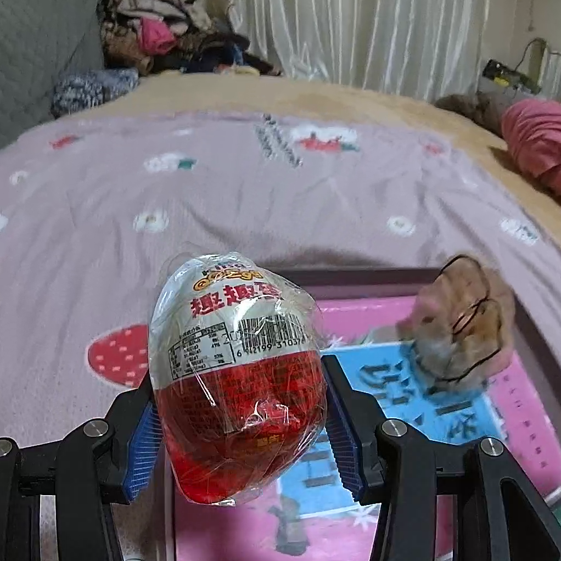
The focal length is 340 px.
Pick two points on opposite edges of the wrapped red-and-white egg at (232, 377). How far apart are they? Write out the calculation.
True size ~ 4.8 cm
Edges: (153, 387), (322, 367)
Size in the image = sqrt((322 - 153)**2 + (387 - 367)**2) = 170 px
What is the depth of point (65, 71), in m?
0.849
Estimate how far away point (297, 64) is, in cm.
196.4
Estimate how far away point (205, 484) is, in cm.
7.8
